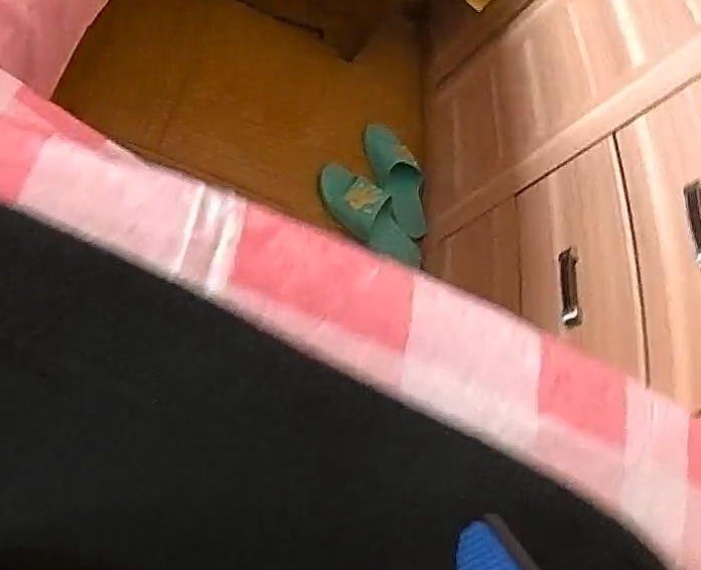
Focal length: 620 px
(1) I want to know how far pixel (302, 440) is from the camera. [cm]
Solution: 16 cm.
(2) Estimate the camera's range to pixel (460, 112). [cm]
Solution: 116 cm.
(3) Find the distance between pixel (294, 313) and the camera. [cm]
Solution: 18 cm.
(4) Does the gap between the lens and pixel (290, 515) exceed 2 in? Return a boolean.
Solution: True
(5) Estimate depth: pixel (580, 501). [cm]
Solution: 21 cm.
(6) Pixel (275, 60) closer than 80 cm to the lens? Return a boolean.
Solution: False
